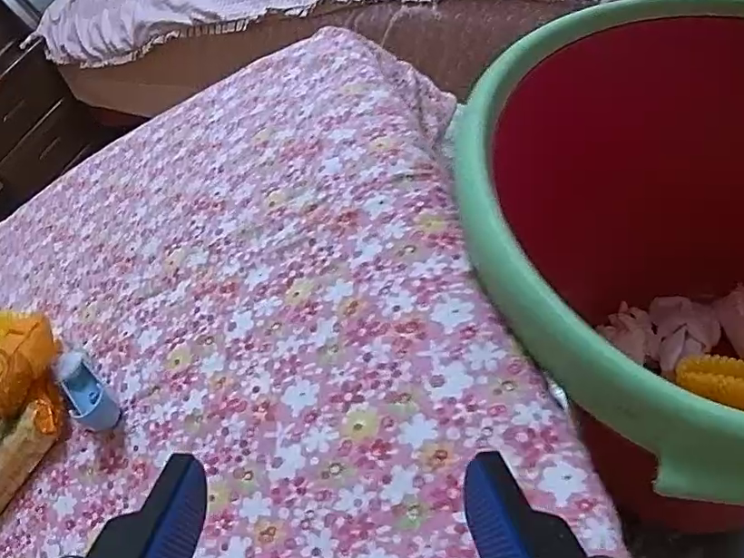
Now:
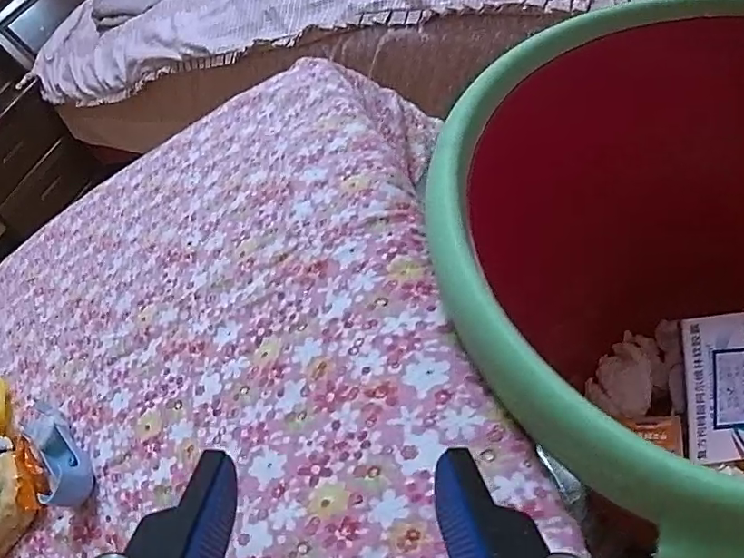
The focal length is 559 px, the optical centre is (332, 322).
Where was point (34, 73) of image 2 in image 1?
[38, 33]
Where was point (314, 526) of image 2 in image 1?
[346, 448]
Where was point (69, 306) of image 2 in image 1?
[91, 251]
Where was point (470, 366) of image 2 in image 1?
[491, 307]
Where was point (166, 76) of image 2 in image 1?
[175, 40]
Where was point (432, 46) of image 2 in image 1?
[444, 25]
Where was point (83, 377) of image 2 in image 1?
[108, 317]
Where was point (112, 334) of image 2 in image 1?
[139, 276]
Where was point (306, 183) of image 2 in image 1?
[334, 141]
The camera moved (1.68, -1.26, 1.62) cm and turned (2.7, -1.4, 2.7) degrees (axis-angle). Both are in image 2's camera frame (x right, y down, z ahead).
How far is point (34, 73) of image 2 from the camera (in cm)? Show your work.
Same point in image 1: (38, 33)
Lens distortion: too large to triangulate
Depth by eye: about 157.3 cm
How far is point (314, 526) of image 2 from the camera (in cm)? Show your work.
Same point in image 1: (346, 448)
Lens distortion: too large to triangulate
Depth by eye: about 16.2 cm
